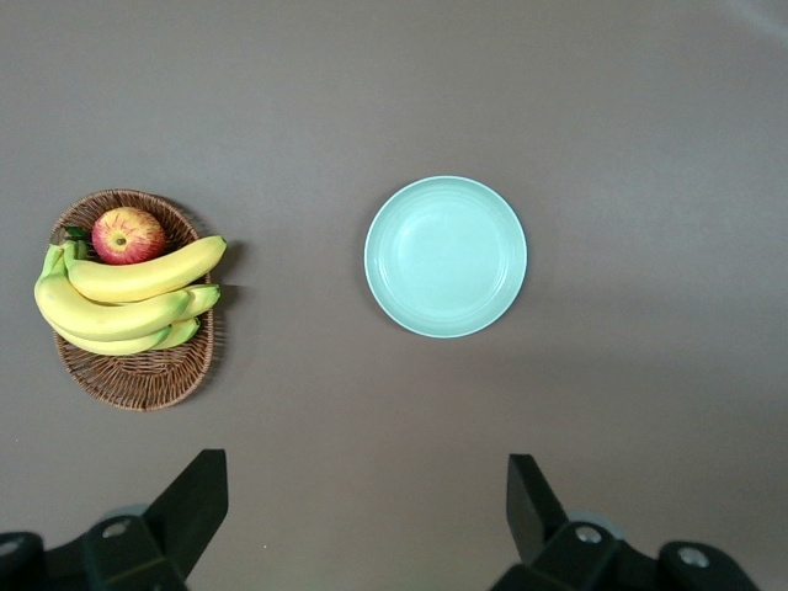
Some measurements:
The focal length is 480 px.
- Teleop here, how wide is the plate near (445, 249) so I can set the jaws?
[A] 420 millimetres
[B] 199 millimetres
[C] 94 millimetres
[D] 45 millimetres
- [B]
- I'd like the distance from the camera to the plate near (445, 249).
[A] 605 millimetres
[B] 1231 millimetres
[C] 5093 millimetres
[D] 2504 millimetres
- [A]
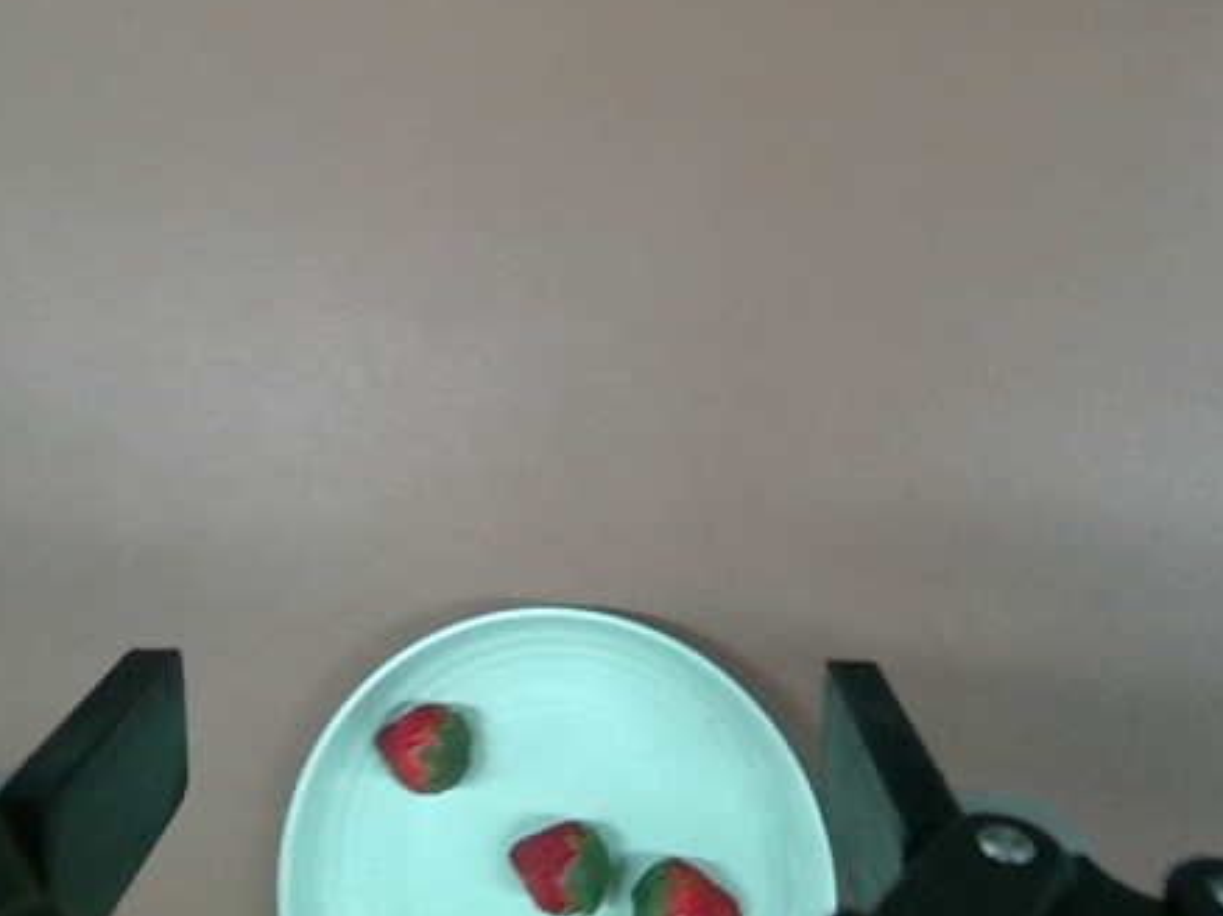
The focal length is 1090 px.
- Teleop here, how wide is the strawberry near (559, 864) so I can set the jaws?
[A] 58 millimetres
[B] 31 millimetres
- [B]
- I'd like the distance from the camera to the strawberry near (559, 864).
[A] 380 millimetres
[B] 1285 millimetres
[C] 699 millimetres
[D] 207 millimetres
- [A]
